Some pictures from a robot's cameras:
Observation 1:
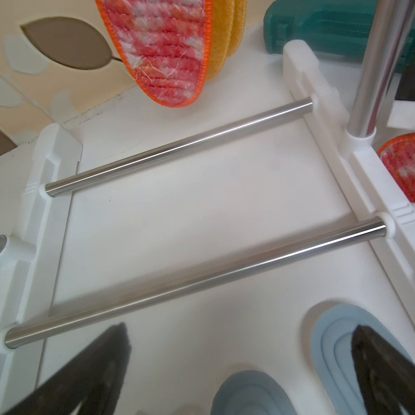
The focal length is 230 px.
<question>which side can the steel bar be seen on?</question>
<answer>Left</answer>
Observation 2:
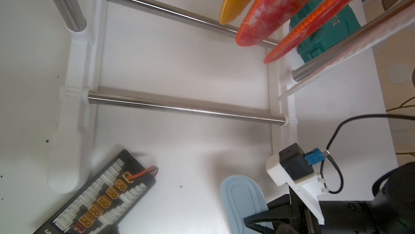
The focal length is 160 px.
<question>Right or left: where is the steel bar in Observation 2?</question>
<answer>Left</answer>
